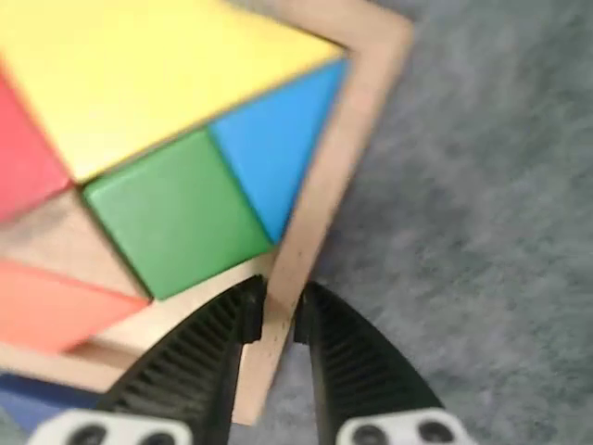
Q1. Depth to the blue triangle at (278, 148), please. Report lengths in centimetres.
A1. That's 11.3 cm.

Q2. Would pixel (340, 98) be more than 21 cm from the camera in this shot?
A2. no

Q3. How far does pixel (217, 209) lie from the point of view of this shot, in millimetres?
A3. I'd say 117 mm.

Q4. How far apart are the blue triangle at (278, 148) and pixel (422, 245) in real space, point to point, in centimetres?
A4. approx 5.1 cm

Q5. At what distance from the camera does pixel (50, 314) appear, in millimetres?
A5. Roughly 126 mm from the viewpoint.

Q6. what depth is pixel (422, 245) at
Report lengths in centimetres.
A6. Roughly 12.3 cm from the viewpoint.

